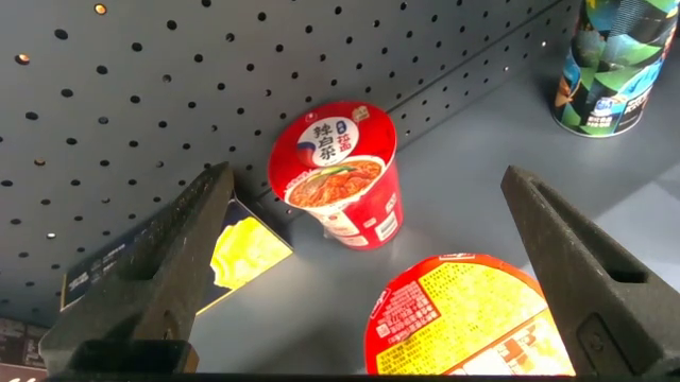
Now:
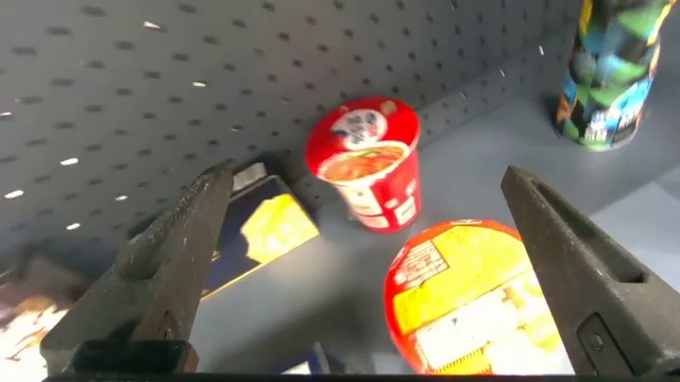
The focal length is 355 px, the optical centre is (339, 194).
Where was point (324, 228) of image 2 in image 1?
[298, 247]
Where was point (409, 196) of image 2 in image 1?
[389, 212]
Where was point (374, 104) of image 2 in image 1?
[344, 110]
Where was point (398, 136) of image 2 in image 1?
[373, 149]
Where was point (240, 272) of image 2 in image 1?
[210, 299]
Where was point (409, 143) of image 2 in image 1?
[386, 158]
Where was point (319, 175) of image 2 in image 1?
[285, 199]
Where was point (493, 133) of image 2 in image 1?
[479, 128]
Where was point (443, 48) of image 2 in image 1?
[419, 38]
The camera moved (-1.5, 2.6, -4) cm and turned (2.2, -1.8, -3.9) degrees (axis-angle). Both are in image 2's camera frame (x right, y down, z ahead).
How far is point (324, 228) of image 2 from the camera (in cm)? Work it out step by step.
Match in image 1: (298, 247)
Lens distortion: small
Corrected for the turn = (298, 247) rotated by (-2.2, 1.8, 3.9) degrees = (305, 258)
Disparity in y = 258 − 228 = 30 px
Pixels from centre = 258 − 194 = 64 px
Depth = (focal length × move down − pixels from centre × move ahead) ÷ disparity = (355 × 2.6 − 64 × (-4)) ÷ 30 = (923 − (-256)) ÷ 30 = 1179 ÷ 30 = 39.3 cm
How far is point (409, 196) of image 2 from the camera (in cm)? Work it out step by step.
Match in image 1: (389, 212)
Lens distortion: small
Corrected for the turn = (389, 212) rotated by (-2.2, 1.8, 3.9) degrees = (399, 230)
Disparity in y = 230 − 196 = 34 px
Pixels from centre = 230 − 194 = 36 px
Depth = (focal length × move down − pixels from centre × move ahead) ÷ disparity = (355 × 2.6 − 36 × (-4)) ÷ 34 = (923 − (-144)) ÷ 34 = 1067 ÷ 34 = 31.4 cm
